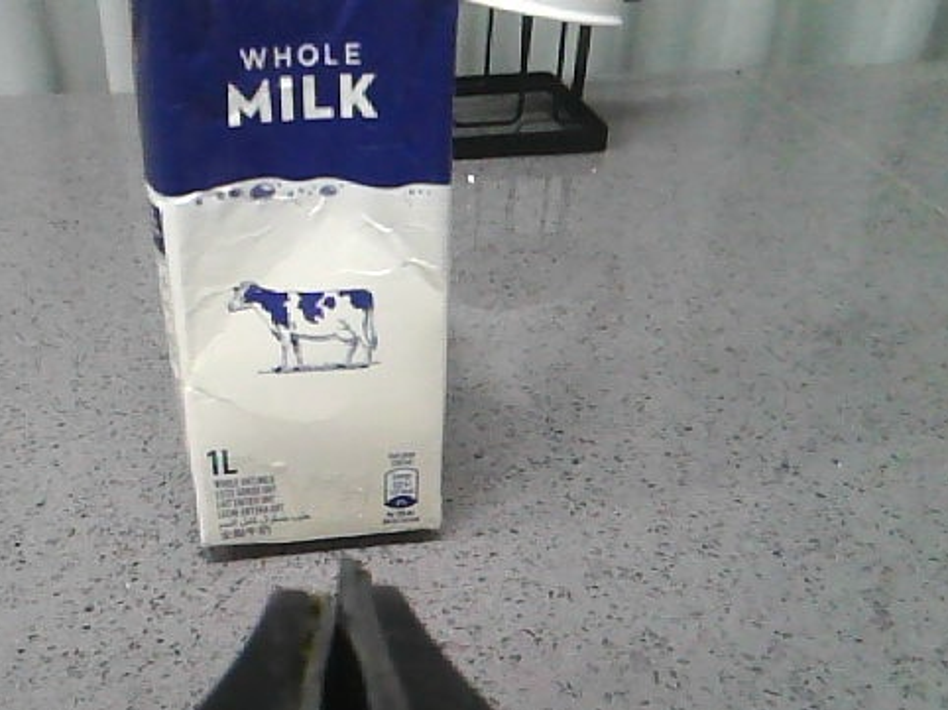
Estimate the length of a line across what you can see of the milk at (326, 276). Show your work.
Actual size ≈ 7.4 cm
Edge pixels: (160, 276), (447, 276)
Size in the image = 447 - 160 = 287 px
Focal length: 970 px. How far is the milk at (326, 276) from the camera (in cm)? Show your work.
Distance = focal length * actual size / size in the image = 970 * 7.4 / 287 = 25.0 cm
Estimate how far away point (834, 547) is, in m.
0.298
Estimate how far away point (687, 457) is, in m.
0.337
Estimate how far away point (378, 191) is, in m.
0.241
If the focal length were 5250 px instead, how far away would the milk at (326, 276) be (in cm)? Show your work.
Distance = focal length * actual size / size in the image = 5250 * 7.4 / 287 = 135.4 cm
